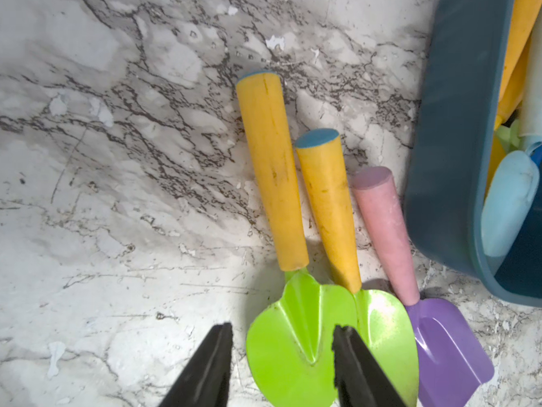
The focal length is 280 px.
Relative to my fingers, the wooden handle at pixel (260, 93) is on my left.
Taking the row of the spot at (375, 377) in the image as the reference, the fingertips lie above it.
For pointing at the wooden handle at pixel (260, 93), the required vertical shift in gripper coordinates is up.
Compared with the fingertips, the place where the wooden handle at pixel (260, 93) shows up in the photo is higher.
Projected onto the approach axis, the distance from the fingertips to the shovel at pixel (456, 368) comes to 0.068m.
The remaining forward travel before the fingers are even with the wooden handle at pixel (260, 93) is 0.086m.
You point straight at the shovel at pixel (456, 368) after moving 0.137m to the right and 0.130m down.
